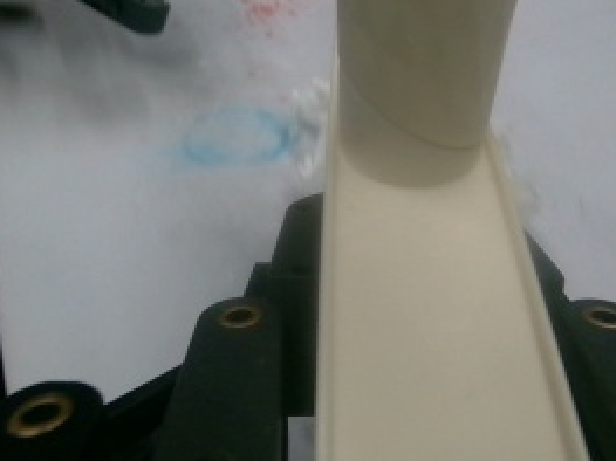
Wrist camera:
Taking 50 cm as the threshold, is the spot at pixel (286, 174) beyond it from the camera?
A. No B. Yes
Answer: A
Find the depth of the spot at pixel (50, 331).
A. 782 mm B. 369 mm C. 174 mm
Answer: C
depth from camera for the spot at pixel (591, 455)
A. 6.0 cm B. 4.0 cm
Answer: A
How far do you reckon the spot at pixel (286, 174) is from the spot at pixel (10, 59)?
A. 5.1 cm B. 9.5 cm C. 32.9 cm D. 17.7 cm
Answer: D
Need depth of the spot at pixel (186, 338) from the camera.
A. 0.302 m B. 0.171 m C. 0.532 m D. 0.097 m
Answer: B
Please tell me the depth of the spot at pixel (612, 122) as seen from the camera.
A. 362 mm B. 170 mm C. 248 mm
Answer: C
